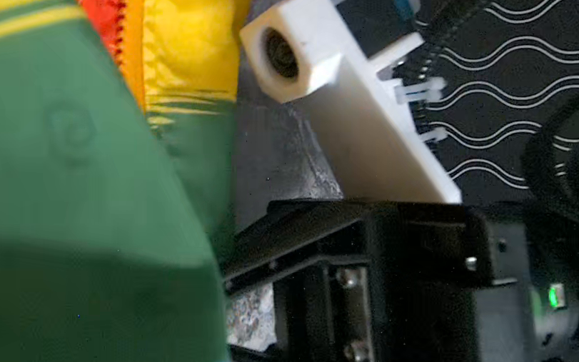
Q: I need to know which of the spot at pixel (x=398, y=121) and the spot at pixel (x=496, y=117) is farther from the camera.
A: The spot at pixel (x=496, y=117)
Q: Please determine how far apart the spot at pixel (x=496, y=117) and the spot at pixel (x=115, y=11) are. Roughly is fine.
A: 21 inches
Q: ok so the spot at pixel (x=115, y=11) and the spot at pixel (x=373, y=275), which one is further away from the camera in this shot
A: The spot at pixel (x=373, y=275)
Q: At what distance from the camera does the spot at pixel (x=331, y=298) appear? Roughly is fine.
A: 6 inches
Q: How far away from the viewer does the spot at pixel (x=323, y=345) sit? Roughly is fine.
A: 7 inches
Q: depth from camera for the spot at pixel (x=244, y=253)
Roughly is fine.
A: 6 inches
